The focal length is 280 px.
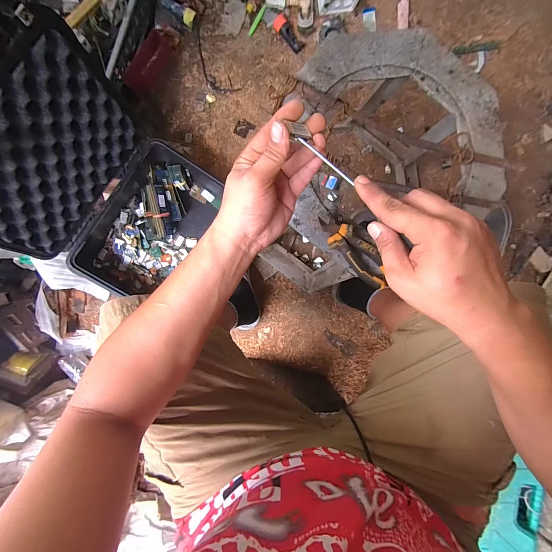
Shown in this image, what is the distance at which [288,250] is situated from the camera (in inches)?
32.01

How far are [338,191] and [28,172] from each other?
0.705 meters

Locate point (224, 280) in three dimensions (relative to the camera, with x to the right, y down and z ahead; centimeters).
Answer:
(-5.3, 0.4, 28.3)

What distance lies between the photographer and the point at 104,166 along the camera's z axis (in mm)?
611

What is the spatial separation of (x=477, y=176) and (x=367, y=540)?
536 mm

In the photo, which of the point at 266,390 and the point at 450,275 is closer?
the point at 450,275

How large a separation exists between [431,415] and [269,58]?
0.937m

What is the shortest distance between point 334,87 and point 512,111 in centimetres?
81.0

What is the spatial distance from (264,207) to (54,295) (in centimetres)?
74.9

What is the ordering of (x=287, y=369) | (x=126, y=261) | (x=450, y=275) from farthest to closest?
1. (x=287, y=369)
2. (x=126, y=261)
3. (x=450, y=275)

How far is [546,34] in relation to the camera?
855 millimetres

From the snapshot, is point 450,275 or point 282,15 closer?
point 450,275

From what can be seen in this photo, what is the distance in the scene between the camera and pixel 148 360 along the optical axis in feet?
0.839

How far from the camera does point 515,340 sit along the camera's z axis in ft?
0.655

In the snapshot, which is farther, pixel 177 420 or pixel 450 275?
pixel 177 420

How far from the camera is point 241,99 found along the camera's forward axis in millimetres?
789

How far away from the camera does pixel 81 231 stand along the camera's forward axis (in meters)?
0.635

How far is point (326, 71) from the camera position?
0.450 m

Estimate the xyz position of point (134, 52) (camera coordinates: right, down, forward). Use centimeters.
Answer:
(-37.6, -59.6, 73.8)

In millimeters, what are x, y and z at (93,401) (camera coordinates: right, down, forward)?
(-161, 110, 243)

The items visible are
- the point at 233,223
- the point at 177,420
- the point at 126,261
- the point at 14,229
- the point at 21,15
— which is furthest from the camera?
the point at 126,261

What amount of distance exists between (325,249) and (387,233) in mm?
212

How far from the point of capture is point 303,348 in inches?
32.58
